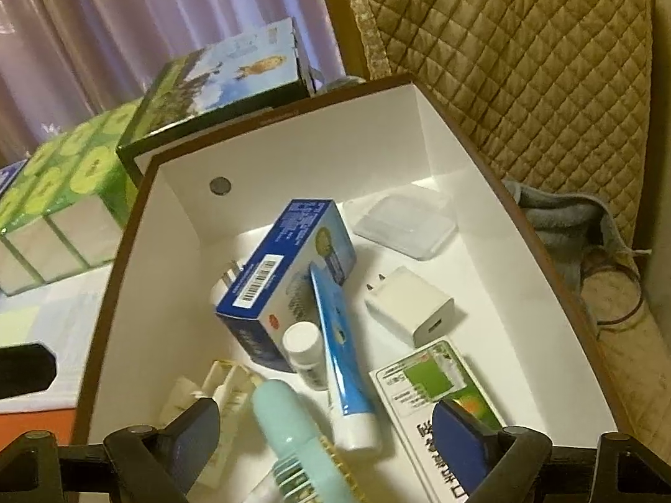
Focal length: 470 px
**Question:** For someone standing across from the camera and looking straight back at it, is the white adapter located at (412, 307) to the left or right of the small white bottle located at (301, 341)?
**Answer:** Left.

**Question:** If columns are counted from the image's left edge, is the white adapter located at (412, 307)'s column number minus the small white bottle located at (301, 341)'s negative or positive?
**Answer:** Positive.

